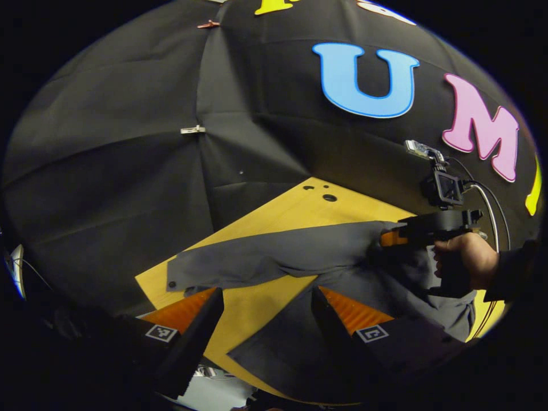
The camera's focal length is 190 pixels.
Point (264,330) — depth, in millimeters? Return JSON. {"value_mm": 222}
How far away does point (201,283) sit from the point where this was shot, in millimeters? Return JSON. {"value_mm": 292}
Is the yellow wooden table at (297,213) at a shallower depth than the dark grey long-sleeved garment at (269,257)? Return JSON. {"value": false}
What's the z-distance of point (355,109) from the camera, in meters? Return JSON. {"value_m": 0.454}
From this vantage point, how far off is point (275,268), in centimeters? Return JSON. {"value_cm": 34.4}
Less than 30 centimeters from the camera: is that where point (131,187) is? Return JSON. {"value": false}
